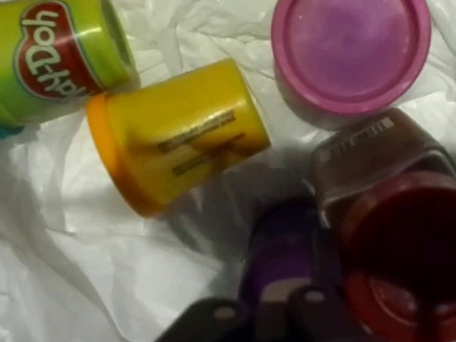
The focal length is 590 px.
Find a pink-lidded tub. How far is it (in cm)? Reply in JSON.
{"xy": [353, 35], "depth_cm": 19.4}
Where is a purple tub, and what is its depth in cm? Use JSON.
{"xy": [283, 259], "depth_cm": 21.2}
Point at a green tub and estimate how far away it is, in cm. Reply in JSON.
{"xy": [31, 54], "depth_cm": 20.5}
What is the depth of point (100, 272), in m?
0.26
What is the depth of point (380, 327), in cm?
15.4
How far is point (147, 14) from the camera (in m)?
0.23
